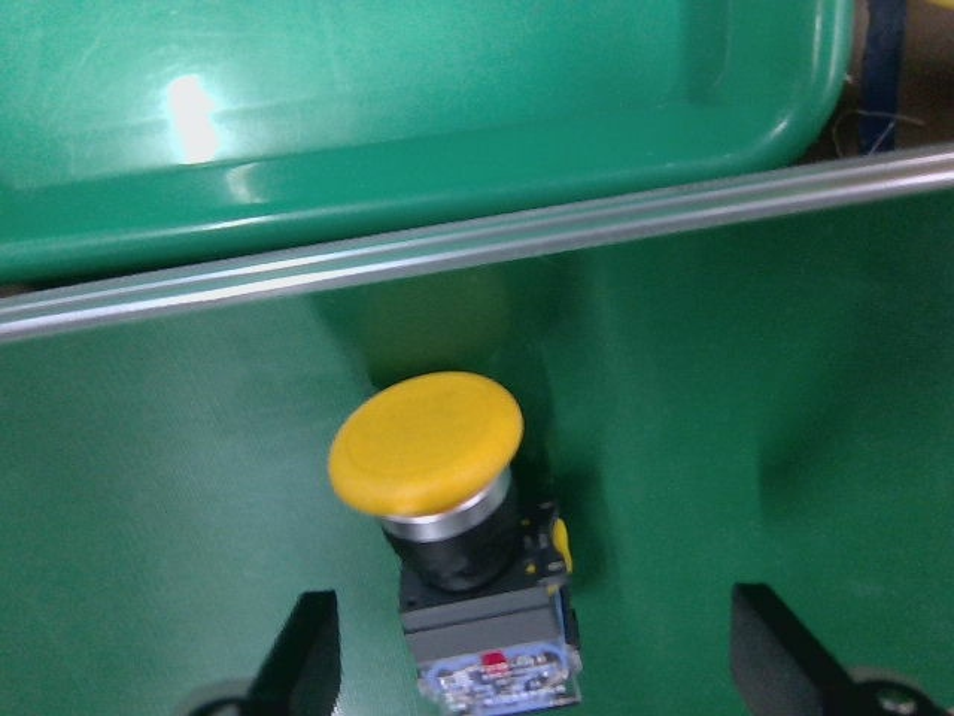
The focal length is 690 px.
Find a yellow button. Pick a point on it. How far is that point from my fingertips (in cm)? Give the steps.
Where the fingertips would meet: pixel (530, 607), depth ~ 16.0 cm
Yellow button: pixel (436, 436), depth ~ 14.1 cm
Forward = object depth - fingertip depth = 14.1 - 16.0 = -1.9 cm
Right of the fingertips ~ -2.1 cm
Down from the fingertips ~ -4.2 cm
Straight-line distance = sqrt(forward**2 + right**2 + down**2) = sqrt((-1.9)**2 + (-2.1)**2 + (-4.2)**2) = 5.1 cm
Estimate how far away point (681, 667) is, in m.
0.187
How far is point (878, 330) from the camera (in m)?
0.144
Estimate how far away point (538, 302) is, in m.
0.143
